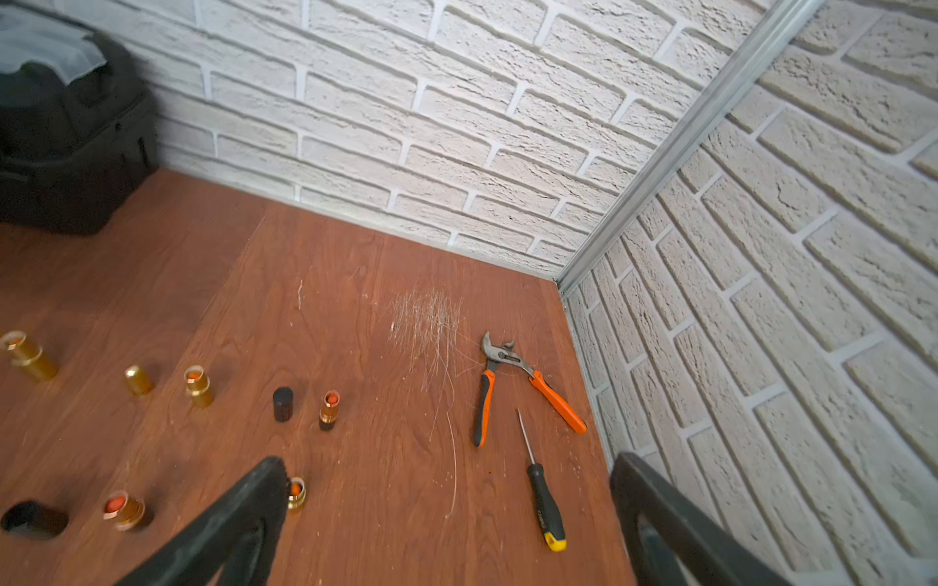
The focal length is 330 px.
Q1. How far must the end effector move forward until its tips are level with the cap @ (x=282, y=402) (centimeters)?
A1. 20.0 centimeters.

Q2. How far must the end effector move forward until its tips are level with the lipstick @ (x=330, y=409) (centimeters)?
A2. 20.4 centimeters.

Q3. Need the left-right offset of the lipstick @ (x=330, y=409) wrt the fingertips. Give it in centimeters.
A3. 14.0 centimeters left.

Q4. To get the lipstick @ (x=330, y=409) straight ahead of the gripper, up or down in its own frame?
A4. Down.

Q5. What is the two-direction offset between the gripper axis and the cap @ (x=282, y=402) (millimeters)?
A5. 188 millimeters left / 170 millimeters down.

